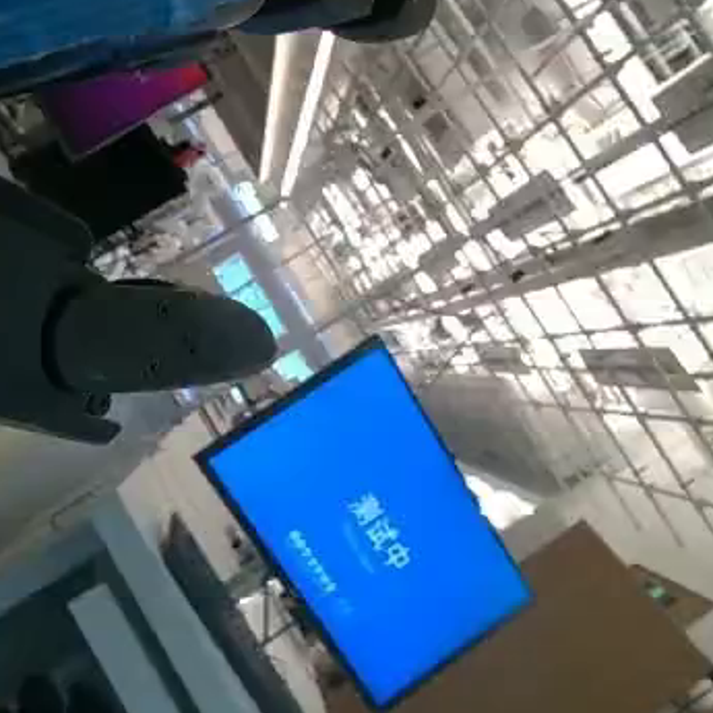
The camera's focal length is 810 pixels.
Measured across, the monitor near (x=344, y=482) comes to 0.29 m.
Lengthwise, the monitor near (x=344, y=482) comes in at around 0.46 m.
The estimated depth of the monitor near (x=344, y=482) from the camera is 1.15 m.
